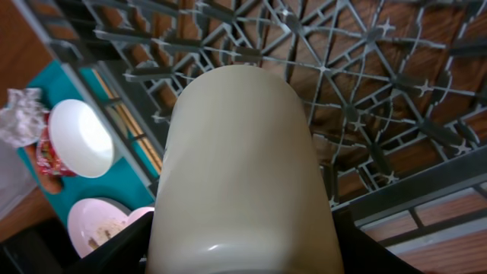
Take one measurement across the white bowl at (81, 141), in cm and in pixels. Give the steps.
Real size: about 11.9 cm
Opposite edges: (56, 105), (103, 174)
Apparent size = sqrt((103 - 56)^2 + (174 - 105)^2) = 83 px
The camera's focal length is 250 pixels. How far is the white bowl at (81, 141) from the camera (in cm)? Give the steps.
Depth = focal length * real size / apparent size = 250 * 11.9 / 83 = 35.8 cm
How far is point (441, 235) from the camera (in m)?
0.193
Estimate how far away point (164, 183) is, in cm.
8.2
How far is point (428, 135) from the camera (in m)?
0.242
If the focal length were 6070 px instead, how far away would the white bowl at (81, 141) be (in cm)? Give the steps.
Depth = focal length * real size / apparent size = 6070 * 11.9 / 83 = 870.3 cm
